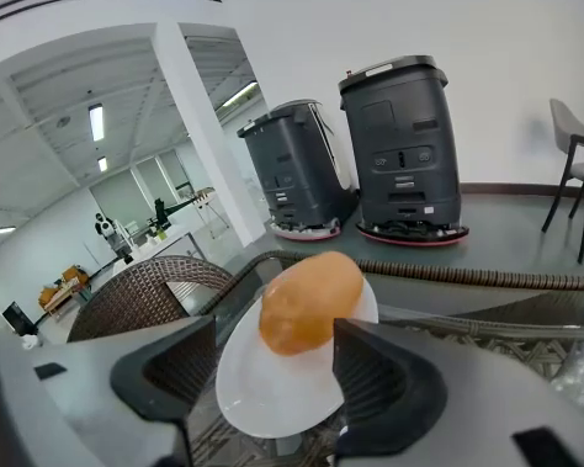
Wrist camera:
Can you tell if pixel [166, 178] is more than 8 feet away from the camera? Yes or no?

Yes.

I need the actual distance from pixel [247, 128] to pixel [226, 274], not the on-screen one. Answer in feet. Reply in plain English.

The direct distance between pixel [247, 128] and pixel [226, 274] works out to 3.5 feet.

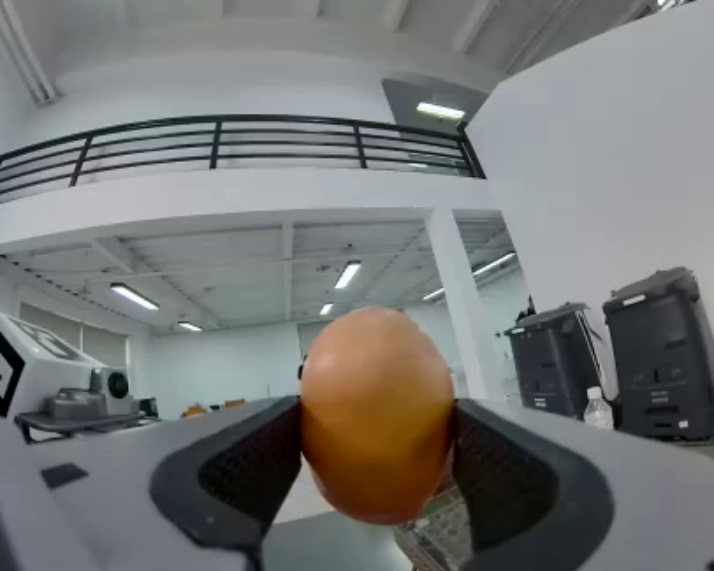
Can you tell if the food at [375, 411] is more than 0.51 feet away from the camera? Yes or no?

No.

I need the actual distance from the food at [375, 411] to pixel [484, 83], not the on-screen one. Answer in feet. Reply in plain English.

The direct distance between the food at [375, 411] and pixel [484, 83] works out to 17.5 feet.

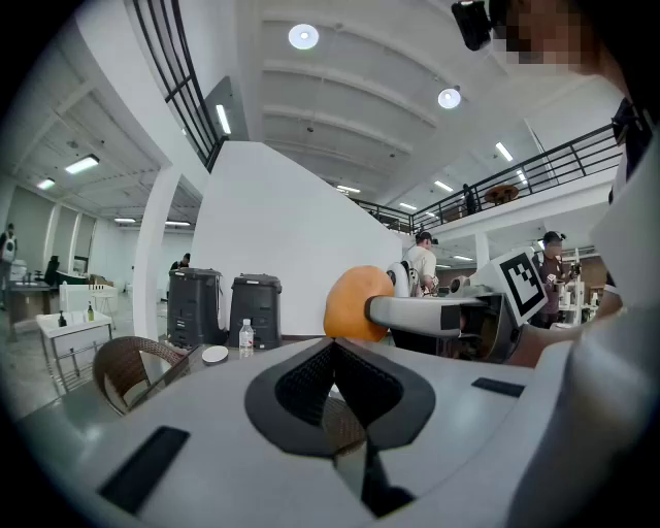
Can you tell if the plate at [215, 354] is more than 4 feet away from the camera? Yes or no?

No.

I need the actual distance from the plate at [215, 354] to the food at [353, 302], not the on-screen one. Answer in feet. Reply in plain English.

The direct distance between the plate at [215, 354] and the food at [353, 302] works out to 2.8 feet.

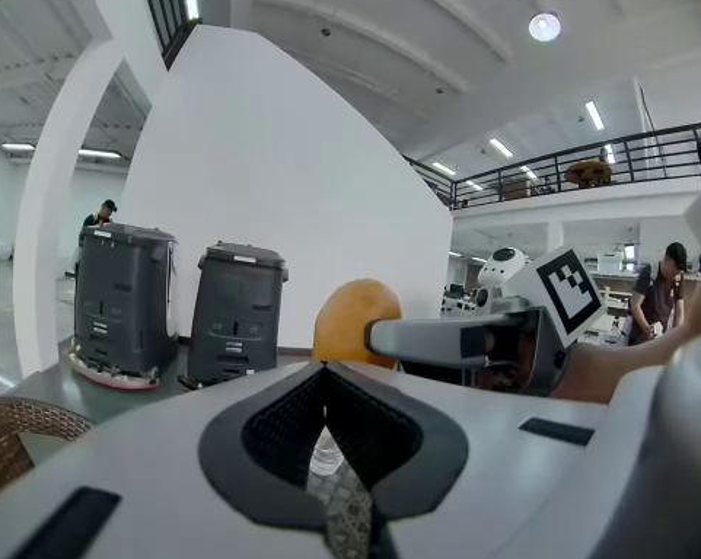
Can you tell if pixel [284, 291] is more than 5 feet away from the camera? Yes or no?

Yes.

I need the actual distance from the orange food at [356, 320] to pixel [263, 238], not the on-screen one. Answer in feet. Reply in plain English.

The direct distance between the orange food at [356, 320] and pixel [263, 238] works out to 6.2 feet.

